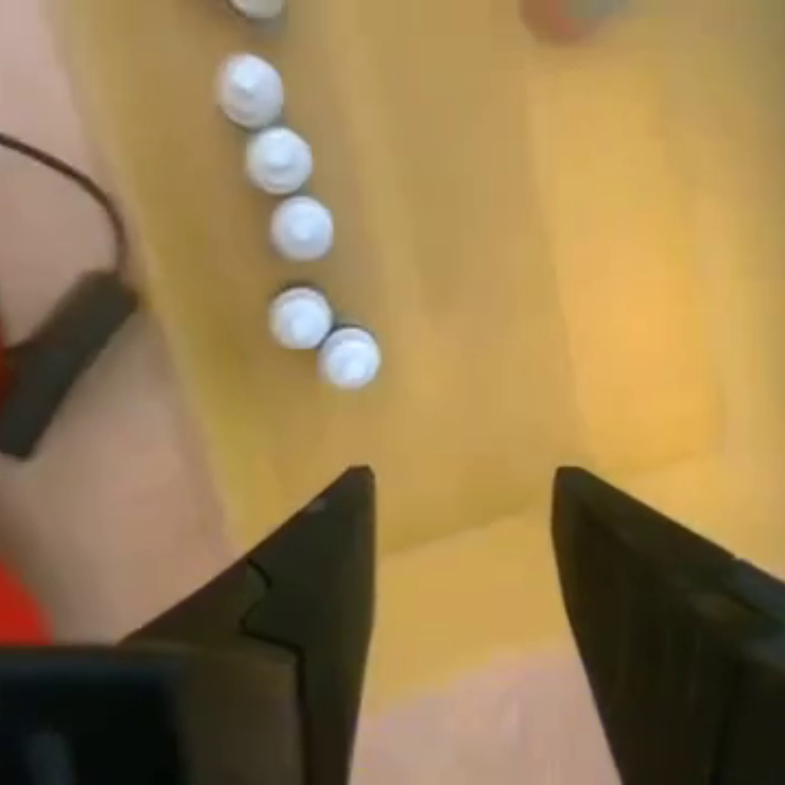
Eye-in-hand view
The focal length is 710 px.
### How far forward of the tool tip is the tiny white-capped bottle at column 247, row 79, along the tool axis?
about 10.2 cm

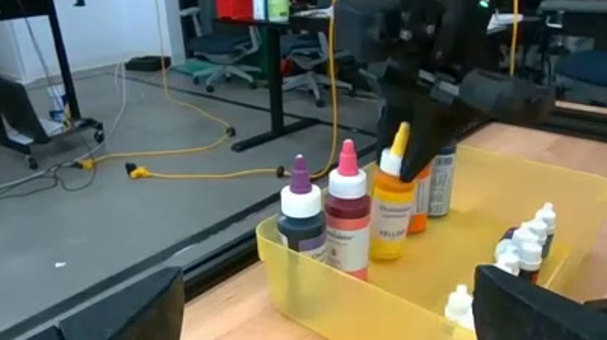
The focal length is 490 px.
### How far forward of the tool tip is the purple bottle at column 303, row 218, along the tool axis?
about 21.7 cm

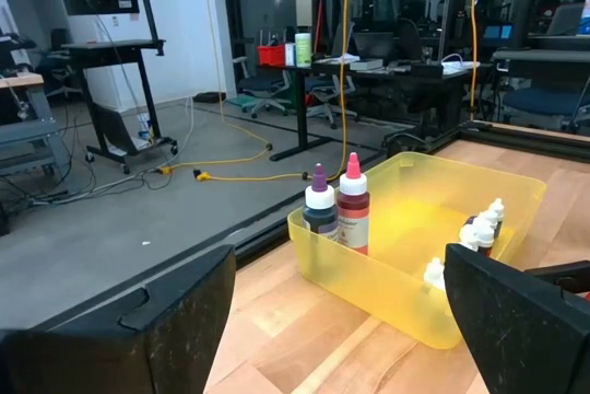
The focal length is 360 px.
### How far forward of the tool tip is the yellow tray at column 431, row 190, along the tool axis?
about 38.1 cm

